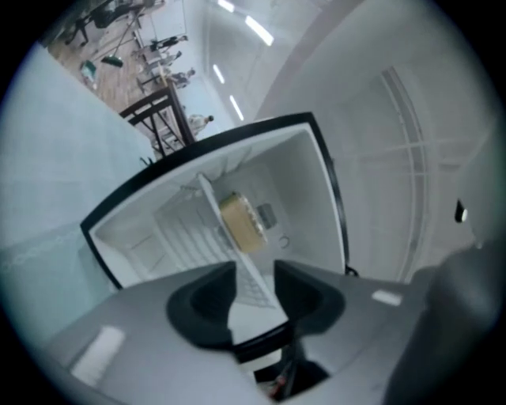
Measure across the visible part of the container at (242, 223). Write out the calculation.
Actual size ≈ 5.3 cm
Edge pixels: (228, 230), (257, 215)
Size in pixels = sqrt((257 - 228)^2 + (230 - 215)^2) = 33 px
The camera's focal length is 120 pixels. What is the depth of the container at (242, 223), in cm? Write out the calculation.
Depth = focal length * actual size / size in pixels = 120 * 5.3 / 33 = 19.3 cm
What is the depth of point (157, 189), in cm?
13.8
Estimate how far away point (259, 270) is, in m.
0.383
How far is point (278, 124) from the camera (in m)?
0.161
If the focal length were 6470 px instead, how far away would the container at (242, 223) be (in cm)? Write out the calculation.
Depth = focal length * actual size / size in pixels = 6470 * 5.3 / 33 = 1039.1 cm
